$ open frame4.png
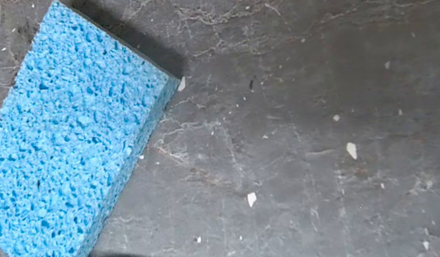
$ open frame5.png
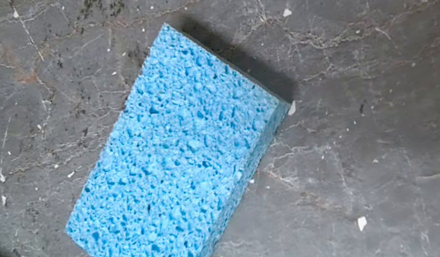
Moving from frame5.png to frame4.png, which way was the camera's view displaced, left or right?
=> Right
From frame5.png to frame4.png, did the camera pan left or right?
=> Right
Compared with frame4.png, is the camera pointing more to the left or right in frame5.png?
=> Left
